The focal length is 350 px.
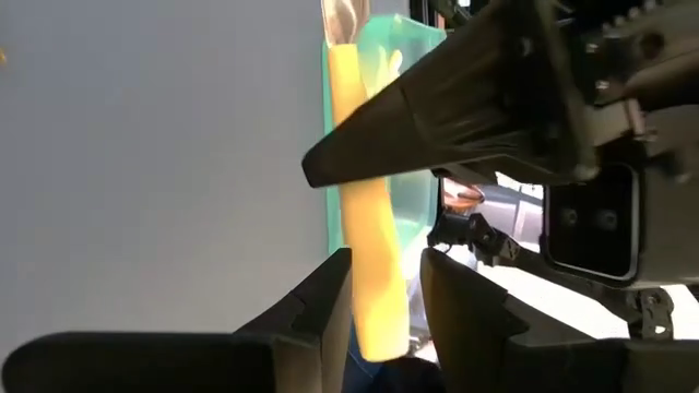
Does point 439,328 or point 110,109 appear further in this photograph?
point 110,109

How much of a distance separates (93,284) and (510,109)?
20.1 centimetres

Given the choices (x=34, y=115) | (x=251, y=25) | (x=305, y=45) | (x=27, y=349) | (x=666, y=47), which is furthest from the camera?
(x=305, y=45)

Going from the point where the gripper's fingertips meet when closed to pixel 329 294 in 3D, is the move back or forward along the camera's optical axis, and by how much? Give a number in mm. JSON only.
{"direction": "back", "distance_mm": 37}

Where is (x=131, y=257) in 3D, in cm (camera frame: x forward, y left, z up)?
(18.9, 11.9, -3.1)

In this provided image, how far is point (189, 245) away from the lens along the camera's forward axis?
0.729ft

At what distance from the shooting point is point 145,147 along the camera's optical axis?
18.7cm

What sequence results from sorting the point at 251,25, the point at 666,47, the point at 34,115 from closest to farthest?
the point at 666,47 → the point at 34,115 → the point at 251,25

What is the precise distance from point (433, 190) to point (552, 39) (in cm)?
40.2

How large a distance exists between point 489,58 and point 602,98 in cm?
3.1

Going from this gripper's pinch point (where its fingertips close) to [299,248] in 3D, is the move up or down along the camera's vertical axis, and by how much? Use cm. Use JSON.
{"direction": "down", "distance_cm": 2.6}

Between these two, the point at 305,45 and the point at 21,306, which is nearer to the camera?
the point at 21,306

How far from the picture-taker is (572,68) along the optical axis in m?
0.092

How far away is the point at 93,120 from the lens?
0.532 ft

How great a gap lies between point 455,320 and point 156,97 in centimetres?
18.6

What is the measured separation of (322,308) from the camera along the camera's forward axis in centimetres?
6.7

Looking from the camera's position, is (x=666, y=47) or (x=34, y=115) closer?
(x=666, y=47)

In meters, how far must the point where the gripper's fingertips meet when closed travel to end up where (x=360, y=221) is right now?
0.016

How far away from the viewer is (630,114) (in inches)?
3.73

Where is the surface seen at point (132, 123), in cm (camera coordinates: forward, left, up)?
(17.8, 11.2, 3.9)

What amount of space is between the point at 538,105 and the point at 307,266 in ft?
0.945

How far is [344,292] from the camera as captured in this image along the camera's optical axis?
7.9 cm

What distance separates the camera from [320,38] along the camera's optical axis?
0.308 m

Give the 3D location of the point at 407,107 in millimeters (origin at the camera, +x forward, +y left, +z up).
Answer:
(103, -16, 27)

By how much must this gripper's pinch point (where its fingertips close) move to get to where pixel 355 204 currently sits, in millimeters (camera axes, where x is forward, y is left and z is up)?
(8, 9, 18)

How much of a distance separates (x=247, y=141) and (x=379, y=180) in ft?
0.529

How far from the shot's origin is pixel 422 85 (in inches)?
3.96
